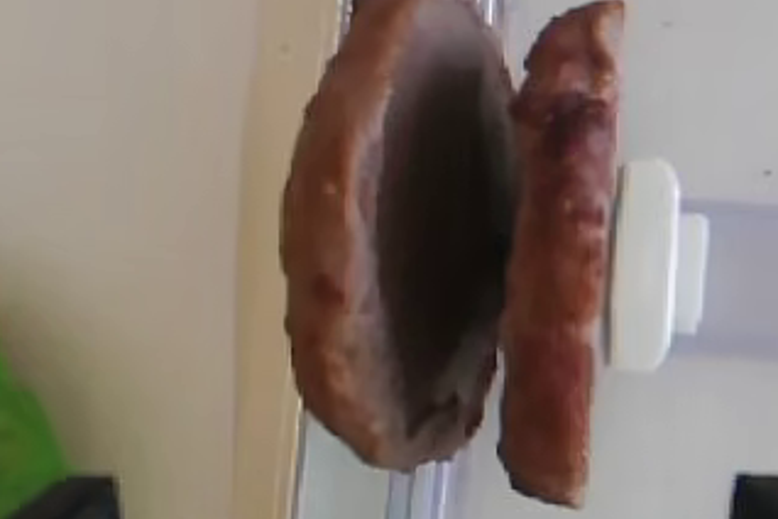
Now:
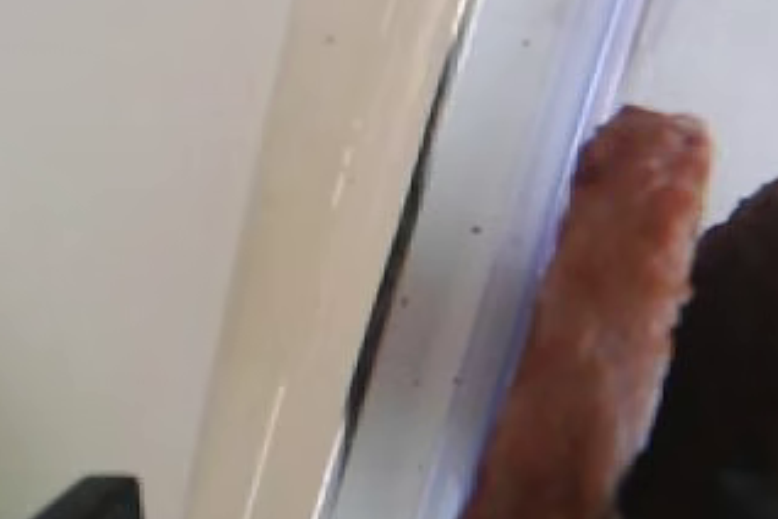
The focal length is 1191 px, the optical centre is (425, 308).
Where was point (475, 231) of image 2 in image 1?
hidden
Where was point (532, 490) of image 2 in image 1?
[312, 174]
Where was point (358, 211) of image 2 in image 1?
hidden
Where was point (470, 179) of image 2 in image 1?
hidden
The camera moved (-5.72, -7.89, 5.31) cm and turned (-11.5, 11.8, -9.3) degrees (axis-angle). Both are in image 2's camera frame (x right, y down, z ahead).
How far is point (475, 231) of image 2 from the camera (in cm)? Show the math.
Match in image 1: hidden, so can't triangulate
Depth by eye: about 20.6 cm
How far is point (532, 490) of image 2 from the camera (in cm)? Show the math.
Match in image 1: (312, 174)
Lens distortion: small
With the camera's turn undone = (312, 174) rotated by (11.5, -11.8, 9.3) degrees = (91, -127)
Disparity in y = -127 - 490 = -617 px
Pixels from centre = -127 - 308 = -435 px
Depth = (focal length * move down - pixels from centre * move ahead) / disparity = (1191 * (-7.89) - (-435) * 5.31) / (-617) = (-9396.99 - (-2309.85)) / (-617) = -7087.14 / (-617) = 11.5 cm
